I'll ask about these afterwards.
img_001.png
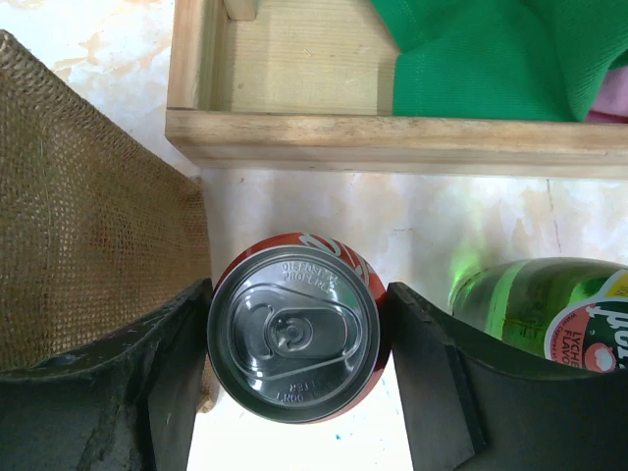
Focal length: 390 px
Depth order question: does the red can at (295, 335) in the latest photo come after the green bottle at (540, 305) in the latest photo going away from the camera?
no
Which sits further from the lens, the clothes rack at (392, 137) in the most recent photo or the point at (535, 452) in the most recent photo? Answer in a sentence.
That's the clothes rack at (392, 137) in the most recent photo.
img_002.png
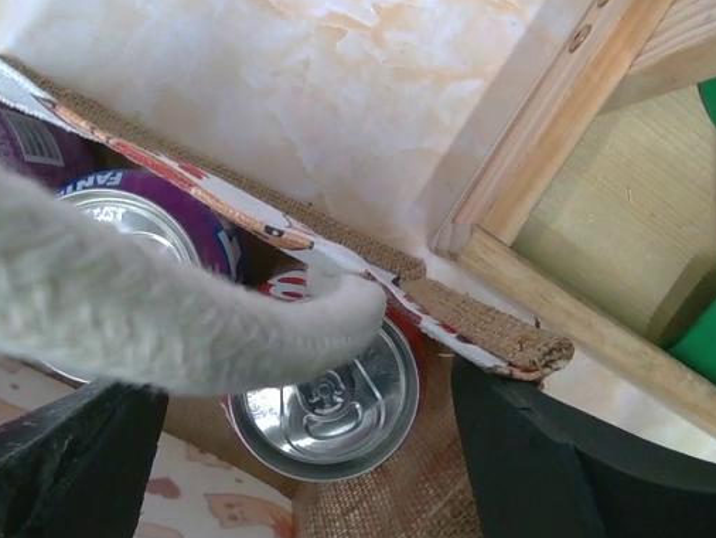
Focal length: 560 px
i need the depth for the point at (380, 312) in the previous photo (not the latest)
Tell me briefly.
121 mm, roughly.
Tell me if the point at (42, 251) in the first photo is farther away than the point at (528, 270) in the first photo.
no
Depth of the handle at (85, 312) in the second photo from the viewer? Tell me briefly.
Roughly 67 mm.
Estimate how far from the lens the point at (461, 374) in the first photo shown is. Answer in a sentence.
That's 83 mm.
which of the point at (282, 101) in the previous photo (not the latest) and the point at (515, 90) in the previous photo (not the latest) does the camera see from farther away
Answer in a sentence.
The point at (282, 101) in the previous photo (not the latest) is farther.
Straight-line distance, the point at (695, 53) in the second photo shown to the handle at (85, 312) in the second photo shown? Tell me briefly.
Best guess: 201 mm.
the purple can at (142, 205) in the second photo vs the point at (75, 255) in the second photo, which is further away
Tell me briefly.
the purple can at (142, 205) in the second photo
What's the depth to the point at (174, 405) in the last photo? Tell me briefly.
263 mm.
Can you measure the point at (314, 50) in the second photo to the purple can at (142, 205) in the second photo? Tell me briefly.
Close to 141 mm.
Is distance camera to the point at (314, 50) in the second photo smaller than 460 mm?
yes
